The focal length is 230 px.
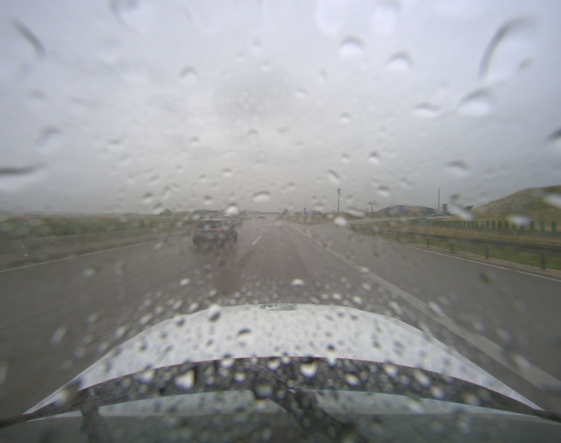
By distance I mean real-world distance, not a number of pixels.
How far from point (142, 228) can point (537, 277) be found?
793 inches

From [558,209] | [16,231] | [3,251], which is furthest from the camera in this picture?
[558,209]

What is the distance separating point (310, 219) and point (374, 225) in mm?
14032

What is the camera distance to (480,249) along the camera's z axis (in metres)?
13.4

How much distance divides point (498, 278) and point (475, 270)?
90cm

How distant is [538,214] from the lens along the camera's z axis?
41.6 meters

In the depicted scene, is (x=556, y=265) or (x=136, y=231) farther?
(x=136, y=231)

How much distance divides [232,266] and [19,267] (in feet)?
22.9

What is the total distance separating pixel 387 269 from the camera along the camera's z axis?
21.7 ft

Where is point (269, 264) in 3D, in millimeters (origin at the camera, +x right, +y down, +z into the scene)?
(-391, 1363, 7520)

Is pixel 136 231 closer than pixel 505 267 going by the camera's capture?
No

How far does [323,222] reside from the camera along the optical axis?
58.2 meters

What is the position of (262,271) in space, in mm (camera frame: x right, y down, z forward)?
(-540, 1391, 6602)

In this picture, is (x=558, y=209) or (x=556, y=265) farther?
(x=558, y=209)

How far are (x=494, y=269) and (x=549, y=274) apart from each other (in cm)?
104

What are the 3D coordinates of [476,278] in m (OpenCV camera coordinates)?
(4.67, 1.34, 5.66)

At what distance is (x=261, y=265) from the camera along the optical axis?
23.6ft

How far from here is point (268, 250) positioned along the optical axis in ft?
35.2

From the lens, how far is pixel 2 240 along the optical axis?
8.18 m

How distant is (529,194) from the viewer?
69181 millimetres

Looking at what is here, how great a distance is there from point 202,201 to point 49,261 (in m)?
5.86

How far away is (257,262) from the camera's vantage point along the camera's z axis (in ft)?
25.3

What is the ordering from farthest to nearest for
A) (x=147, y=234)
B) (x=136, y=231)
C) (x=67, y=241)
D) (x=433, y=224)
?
(x=433, y=224) > (x=147, y=234) > (x=136, y=231) > (x=67, y=241)
